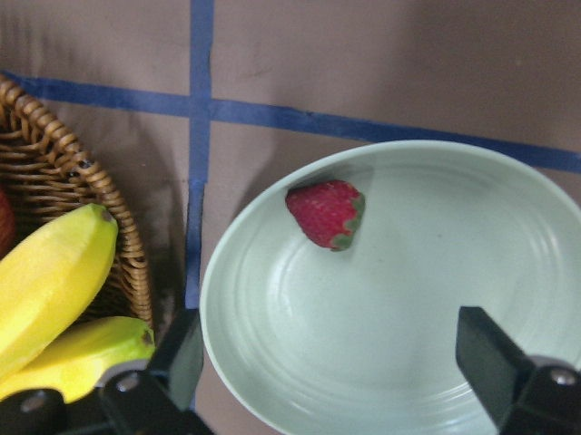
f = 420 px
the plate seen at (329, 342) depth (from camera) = 24 centimetres
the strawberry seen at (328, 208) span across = 3 centimetres
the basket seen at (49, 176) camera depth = 21 centimetres
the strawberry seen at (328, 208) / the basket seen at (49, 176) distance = 14 centimetres
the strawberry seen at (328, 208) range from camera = 18 centimetres
